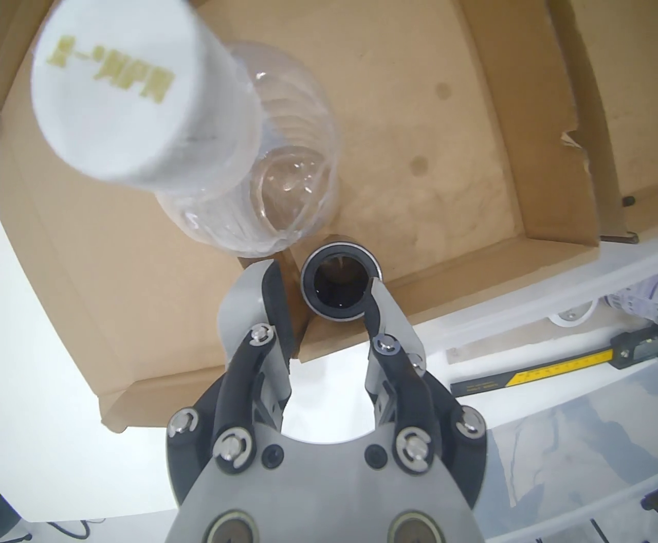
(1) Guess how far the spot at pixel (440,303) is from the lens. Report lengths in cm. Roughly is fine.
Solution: Roughly 15cm from the viewpoint.
